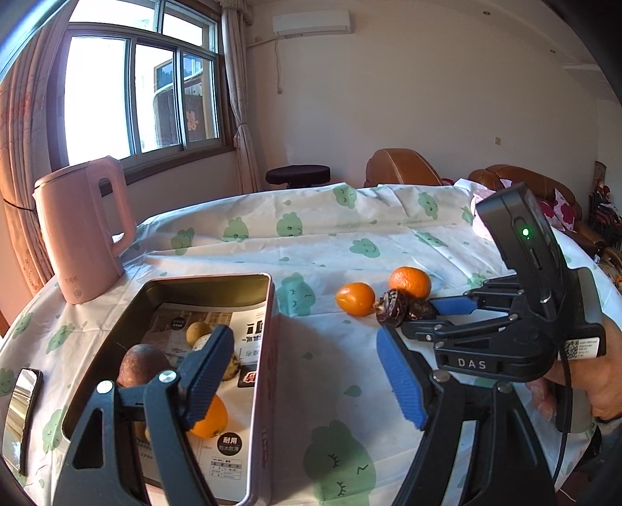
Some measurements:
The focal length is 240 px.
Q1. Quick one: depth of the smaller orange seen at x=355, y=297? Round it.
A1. Roughly 22 centimetres.

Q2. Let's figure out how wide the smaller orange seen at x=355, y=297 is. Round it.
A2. Roughly 4 centimetres.

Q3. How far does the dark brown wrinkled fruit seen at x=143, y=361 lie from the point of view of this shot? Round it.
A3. Roughly 14 centimetres.

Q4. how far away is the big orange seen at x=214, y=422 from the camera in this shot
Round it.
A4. Roughly 12 centimetres.

